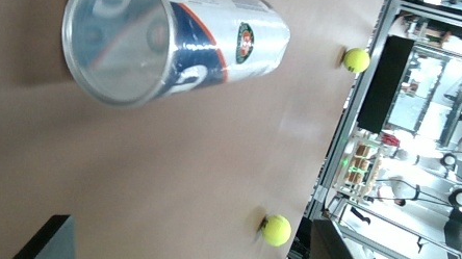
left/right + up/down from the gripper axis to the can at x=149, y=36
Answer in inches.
left: 1.1 inches, up: 3.4 inches
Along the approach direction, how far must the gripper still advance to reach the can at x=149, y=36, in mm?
about 73 millimeters
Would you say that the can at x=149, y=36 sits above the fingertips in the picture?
yes
